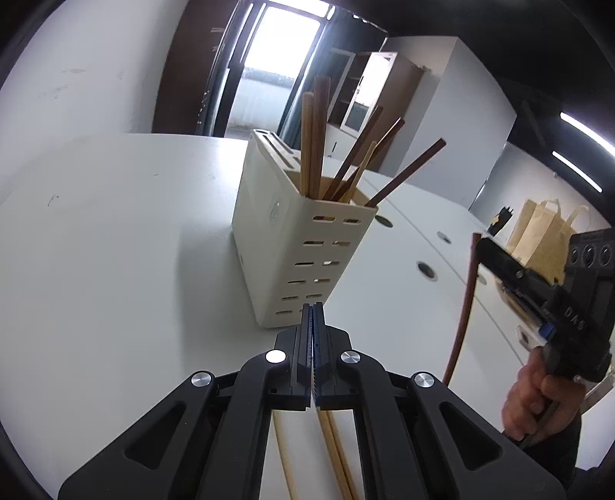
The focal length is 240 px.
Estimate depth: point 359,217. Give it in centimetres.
~18.3 cm
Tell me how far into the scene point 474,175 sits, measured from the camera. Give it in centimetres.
~246.5 cm
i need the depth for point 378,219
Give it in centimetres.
~58.9 cm
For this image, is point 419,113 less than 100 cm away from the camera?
no
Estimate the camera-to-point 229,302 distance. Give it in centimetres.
~26.5 cm
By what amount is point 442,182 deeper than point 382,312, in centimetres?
~206.3 cm
